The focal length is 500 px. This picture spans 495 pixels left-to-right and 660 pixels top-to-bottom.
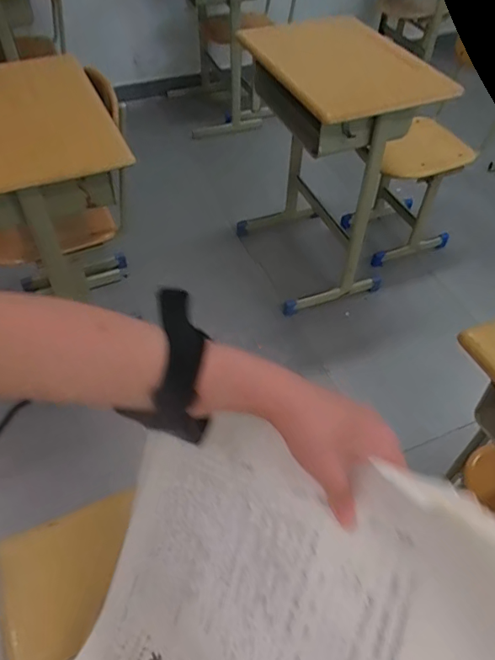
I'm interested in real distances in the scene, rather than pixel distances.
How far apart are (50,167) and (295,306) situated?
0.922 meters

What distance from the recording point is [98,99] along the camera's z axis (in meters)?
1.149

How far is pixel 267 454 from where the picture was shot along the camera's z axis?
1.324 feet

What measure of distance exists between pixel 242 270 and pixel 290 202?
0.357 meters

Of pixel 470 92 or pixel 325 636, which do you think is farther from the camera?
pixel 470 92

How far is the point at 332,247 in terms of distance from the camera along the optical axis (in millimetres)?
2277

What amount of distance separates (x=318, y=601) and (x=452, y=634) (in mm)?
90

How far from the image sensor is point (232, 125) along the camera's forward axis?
264.4 centimetres

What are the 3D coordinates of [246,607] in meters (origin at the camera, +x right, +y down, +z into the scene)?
(-0.001, 0.214, 0.385)

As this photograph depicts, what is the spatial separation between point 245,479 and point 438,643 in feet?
0.565

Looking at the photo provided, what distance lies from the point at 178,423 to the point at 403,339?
1585 millimetres

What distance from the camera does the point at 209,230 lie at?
201.2cm

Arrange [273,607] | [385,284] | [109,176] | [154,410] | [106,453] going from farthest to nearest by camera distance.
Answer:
[385,284], [106,453], [109,176], [273,607], [154,410]

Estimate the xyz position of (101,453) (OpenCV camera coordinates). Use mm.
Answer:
(-420, 354, 1432)

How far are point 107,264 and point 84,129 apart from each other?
73.1cm

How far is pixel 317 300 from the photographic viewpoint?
1.806 metres

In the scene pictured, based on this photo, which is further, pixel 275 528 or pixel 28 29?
pixel 28 29

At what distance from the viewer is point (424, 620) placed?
33.6 cm

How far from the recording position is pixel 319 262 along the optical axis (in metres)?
2.297

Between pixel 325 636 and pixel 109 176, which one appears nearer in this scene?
pixel 325 636

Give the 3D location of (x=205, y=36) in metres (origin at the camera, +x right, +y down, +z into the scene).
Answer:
(-0.213, -1.498, 2.546)

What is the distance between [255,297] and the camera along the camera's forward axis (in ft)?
7.547

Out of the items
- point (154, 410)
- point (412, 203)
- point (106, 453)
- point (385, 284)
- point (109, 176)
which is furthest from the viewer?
point (412, 203)
